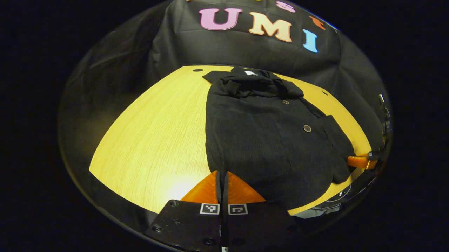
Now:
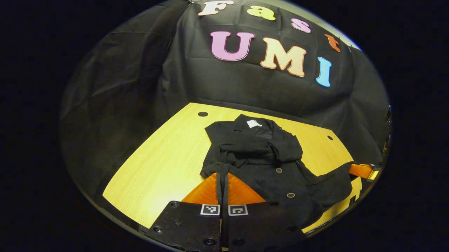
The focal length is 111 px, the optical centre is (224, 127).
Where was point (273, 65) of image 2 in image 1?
[261, 32]
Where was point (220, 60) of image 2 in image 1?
[209, 30]
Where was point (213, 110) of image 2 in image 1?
[207, 67]
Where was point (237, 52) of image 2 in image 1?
[226, 23]
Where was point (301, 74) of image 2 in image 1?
[289, 40]
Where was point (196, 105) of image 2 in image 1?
[189, 67]
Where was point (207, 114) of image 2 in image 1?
[202, 69]
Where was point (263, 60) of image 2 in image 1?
[251, 28]
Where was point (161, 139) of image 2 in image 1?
[160, 89]
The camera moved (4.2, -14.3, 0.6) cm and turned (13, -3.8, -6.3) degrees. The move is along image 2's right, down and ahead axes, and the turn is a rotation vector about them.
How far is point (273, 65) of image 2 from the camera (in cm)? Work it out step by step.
Match in image 1: (261, 32)
Lens distortion: too large to triangulate
Depth by eye ≈ 58.3 cm
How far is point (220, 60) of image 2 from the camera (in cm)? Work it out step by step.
Match in image 1: (209, 30)
Lens distortion: too large to triangulate
Depth by eye ≈ 63.8 cm
